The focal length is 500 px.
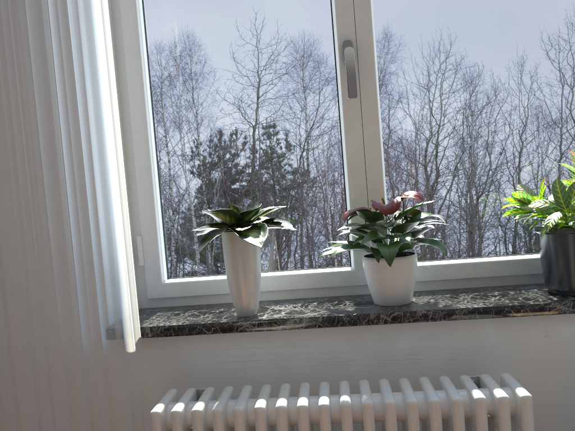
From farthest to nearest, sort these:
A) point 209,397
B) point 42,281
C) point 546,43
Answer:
1. point 546,43
2. point 42,281
3. point 209,397

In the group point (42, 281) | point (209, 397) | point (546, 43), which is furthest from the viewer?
point (546, 43)

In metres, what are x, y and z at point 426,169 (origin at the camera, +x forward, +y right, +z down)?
(1.54, 0.43, -0.17)

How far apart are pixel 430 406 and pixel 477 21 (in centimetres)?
113

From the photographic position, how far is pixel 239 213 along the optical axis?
134 centimetres

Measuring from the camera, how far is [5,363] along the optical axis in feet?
4.45

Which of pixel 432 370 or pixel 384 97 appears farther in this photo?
pixel 384 97

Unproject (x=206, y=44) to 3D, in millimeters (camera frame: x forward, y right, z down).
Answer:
(1582, -258, -573)

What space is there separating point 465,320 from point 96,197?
101 centimetres

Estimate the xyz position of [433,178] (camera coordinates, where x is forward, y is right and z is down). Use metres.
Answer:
(1.54, 0.45, -0.14)

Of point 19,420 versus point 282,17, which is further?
point 282,17

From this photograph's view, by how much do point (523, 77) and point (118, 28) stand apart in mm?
1263

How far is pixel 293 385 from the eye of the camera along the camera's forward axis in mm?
1354

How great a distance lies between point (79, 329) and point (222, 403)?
0.46 meters

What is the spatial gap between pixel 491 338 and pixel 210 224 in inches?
31.3

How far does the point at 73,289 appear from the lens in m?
1.32

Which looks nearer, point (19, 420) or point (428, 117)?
point (19, 420)

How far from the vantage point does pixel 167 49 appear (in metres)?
1.59

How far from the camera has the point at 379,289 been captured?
1.36 metres

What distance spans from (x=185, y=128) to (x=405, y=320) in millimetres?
901

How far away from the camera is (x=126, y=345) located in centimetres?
130

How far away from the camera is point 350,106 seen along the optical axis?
1.51 m

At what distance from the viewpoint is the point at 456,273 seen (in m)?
1.51
